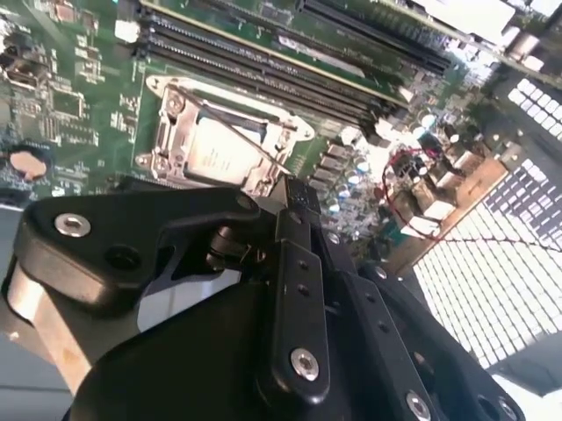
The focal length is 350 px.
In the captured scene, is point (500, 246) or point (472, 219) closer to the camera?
point (500, 246)

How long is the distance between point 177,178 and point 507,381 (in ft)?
0.724

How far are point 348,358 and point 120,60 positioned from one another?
185 mm

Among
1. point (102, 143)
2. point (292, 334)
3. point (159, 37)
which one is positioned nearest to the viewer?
point (292, 334)

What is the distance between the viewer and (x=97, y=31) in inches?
6.80

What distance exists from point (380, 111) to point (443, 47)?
0.047m

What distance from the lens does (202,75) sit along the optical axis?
0.190 metres

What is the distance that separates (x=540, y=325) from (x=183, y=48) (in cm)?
23.2

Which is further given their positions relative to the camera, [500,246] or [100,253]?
[500,246]

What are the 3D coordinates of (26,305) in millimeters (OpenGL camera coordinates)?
(-52, -20, -71)

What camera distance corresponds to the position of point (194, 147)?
21.6 cm

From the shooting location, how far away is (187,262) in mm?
102

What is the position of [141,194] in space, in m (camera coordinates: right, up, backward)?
(-0.036, 0.004, -0.090)

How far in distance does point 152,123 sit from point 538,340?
0.800 ft

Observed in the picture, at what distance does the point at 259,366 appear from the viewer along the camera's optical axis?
0.063 metres

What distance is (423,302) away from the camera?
0.253 metres

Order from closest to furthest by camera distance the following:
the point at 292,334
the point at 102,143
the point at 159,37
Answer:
the point at 292,334 → the point at 159,37 → the point at 102,143

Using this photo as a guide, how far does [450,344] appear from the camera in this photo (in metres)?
0.092

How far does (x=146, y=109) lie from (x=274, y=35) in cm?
8.8

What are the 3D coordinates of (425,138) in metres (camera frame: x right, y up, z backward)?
(0.097, 0.048, -0.231)

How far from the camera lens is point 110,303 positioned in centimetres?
6.6

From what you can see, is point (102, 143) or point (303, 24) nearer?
point (303, 24)

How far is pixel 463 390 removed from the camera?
0.078 meters
